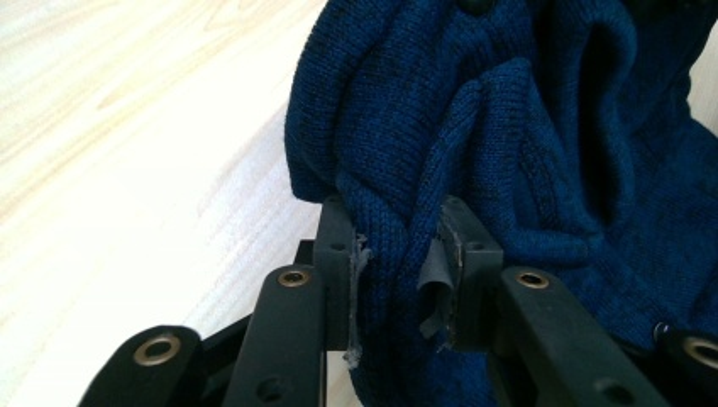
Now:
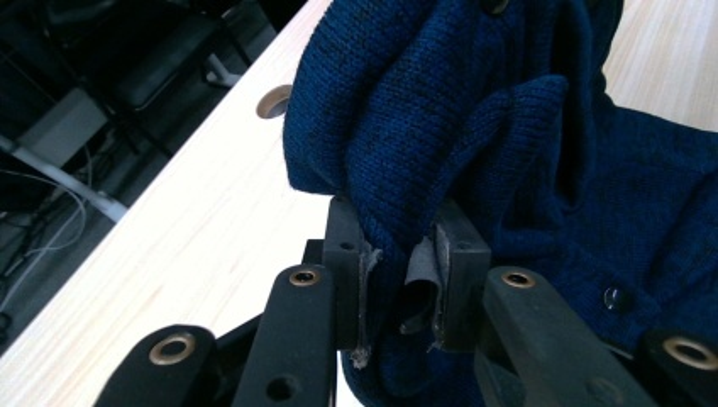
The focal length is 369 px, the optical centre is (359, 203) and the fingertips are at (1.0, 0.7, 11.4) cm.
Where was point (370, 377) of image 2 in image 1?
[468, 303]
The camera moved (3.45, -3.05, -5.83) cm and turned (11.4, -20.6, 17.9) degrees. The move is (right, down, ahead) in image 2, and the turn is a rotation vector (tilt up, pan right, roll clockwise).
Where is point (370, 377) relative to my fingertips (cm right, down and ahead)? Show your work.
Same point in image 1: (468, 303)
Lens distortion: small
With the camera's turn undone = (468, 303) rotated by (-11.4, 20.6, -17.9) degrees = (704, 344)
Shift in x = 704 - 370 = 334 px
Pixels from centre = 704 - 359 = 345 px
Depth = (focal length × move right - pixels from centre × move ahead) / shift = (369 × 3.45 - 345 × (-5.83)) / 334 = (1273.05 - (-2011.35)) / 334 = 3284.4 / 334 = 9.8 cm
Right of the camera = (x - centre x) × depth / focal length = (370 - 359) × 9.8 / 369 = 0.3 cm
Down from the camera = (y - centre y) × depth / focal length = (377 - 203) × 9.8 / 369 = 4.6 cm
Offset = (right, down, depth) - fingertips = (0.3, 4.6, 9.8) - (1.0, 0.7, 11.4) = (-0.7, 3.9, -1.6) cm
Between the fingers? no
